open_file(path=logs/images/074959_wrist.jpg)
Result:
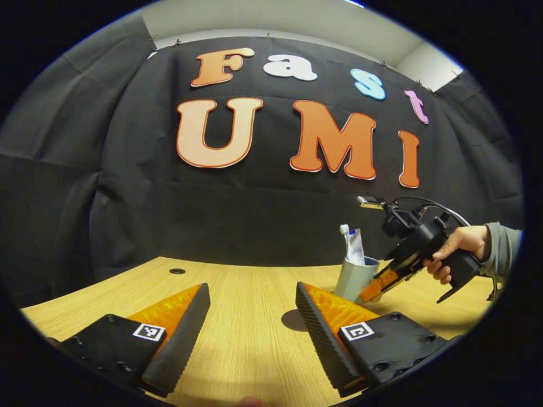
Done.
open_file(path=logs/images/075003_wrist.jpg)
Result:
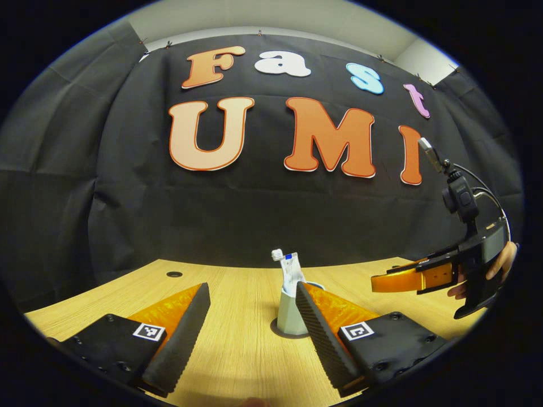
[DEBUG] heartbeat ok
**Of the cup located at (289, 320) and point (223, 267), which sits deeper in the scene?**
Point (223, 267)

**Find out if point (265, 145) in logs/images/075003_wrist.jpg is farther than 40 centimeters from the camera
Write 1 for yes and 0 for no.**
1

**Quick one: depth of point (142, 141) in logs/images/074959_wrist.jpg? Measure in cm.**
Approx. 51.3 centimeters

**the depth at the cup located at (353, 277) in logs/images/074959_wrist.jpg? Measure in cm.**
Approx. 34.7 centimeters

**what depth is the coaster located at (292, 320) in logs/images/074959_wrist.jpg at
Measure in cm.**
Approx. 31.7 centimeters

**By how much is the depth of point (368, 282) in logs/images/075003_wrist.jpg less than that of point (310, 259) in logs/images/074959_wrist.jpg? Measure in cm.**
17.4 centimeters

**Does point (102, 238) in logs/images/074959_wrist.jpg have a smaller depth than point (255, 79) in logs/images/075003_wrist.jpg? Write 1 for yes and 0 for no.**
1

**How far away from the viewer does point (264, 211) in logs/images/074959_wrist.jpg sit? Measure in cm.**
Approx. 64.2 centimeters

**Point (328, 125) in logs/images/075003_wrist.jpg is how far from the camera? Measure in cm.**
Approx. 60.7 centimeters

